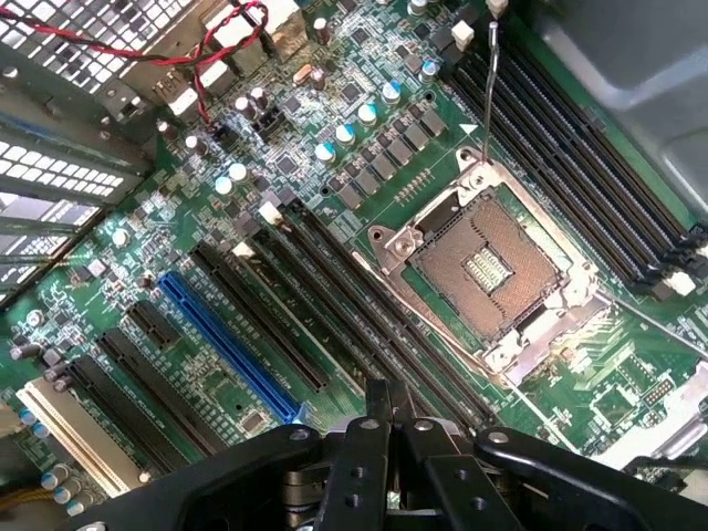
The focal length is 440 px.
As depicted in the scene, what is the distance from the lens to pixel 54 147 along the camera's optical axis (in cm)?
14.7

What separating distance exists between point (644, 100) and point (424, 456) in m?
0.181

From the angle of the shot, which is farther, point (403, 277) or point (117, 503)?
point (403, 277)

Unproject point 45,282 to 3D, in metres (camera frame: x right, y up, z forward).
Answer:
(-0.151, -0.006, 0.212)

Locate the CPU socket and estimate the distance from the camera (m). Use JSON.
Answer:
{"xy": [488, 272], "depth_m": 0.208}

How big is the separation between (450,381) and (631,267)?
0.101 m

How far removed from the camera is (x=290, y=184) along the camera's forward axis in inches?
8.21

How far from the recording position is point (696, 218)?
20.3 cm

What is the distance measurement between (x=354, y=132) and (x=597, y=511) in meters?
0.169

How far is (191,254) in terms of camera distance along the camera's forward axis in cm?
20.1

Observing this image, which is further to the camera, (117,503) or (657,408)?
(657,408)

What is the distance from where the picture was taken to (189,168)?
8.23 inches

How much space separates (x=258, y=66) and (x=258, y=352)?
13.7 centimetres

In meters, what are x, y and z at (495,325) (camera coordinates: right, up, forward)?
(0.068, -0.026, 0.207)

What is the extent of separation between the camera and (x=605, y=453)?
0.519ft

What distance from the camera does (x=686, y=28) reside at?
14.9 centimetres

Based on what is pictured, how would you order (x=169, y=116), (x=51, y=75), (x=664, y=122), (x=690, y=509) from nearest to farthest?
(x=690, y=509), (x=51, y=75), (x=664, y=122), (x=169, y=116)

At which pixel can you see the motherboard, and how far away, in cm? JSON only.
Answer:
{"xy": [365, 144], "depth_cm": 20.7}

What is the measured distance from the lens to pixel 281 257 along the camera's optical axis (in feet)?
0.671
